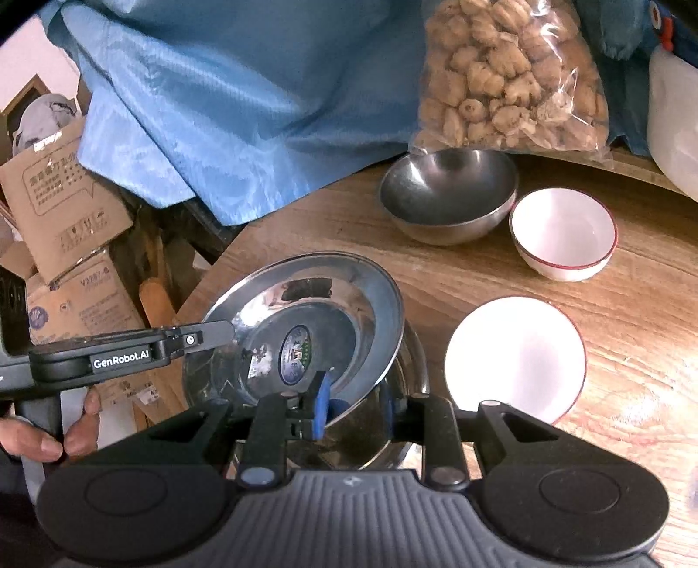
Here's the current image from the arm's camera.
Which has the larger depth value, point (557, 351) or the steel bowl at (449, 197)? The steel bowl at (449, 197)
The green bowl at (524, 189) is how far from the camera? Green bowl not found
Point to the white plate, then give the depth in centimeters. (515, 354), 18.8 cm
